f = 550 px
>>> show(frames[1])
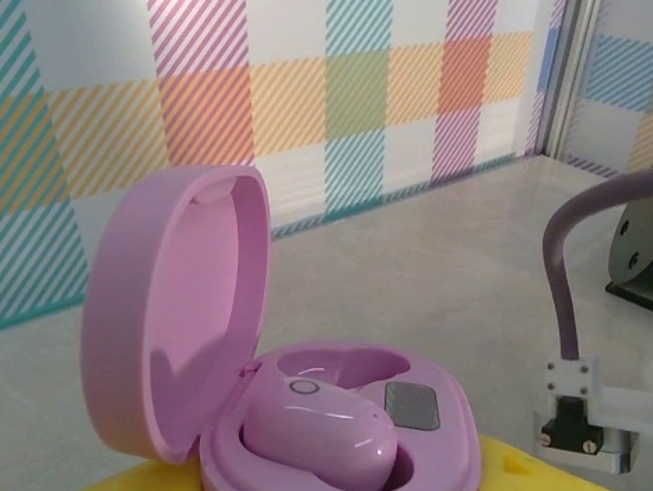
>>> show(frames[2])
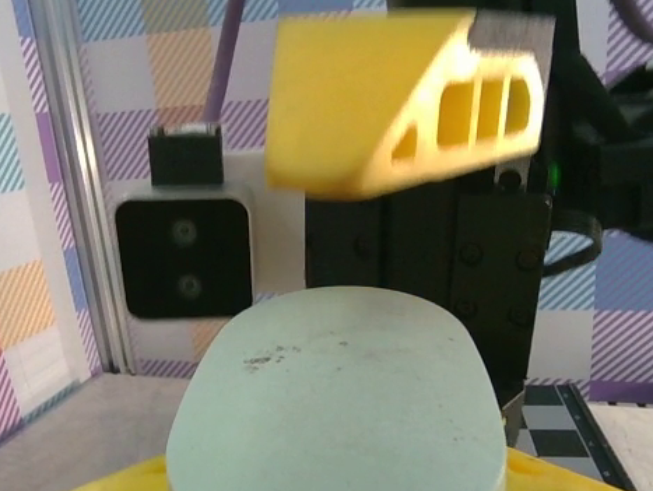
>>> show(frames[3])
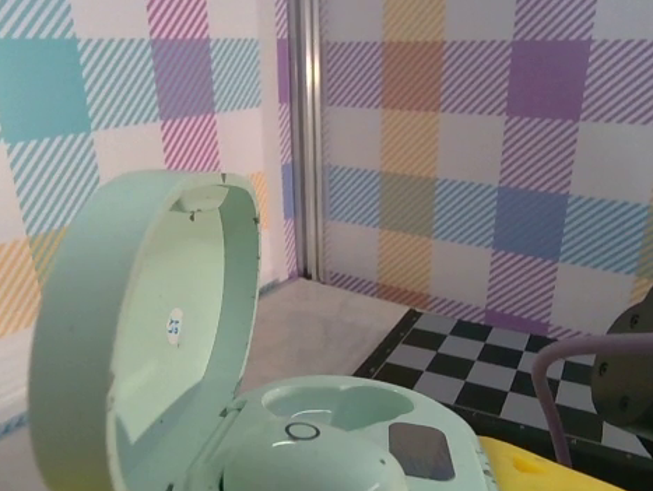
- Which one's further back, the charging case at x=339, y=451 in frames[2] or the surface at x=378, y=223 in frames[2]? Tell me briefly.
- The surface at x=378, y=223 in frames[2] is further away.
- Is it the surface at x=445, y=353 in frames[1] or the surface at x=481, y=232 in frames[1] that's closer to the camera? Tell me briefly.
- It looks like the surface at x=445, y=353 in frames[1] is nearer.
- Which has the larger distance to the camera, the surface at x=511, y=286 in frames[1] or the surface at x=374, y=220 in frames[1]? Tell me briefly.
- I'd go with the surface at x=374, y=220 in frames[1].
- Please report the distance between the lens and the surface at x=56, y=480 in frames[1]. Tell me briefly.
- I'd say 31 centimeters.
